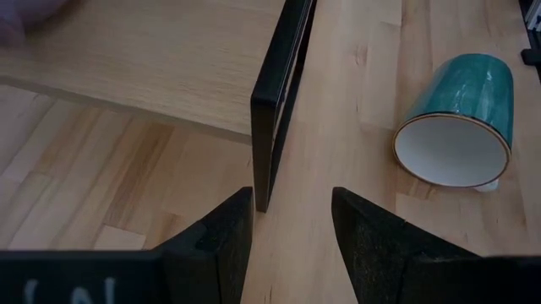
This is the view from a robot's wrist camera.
### What's the depth of the teal mug in this frame? Round it. Tell me briefly.
Roughly 10 inches from the viewpoint.

### Is the teal mug left or right of the gripper, and by how much? Round it. Tell me briefly.
Around 6 inches to the right.

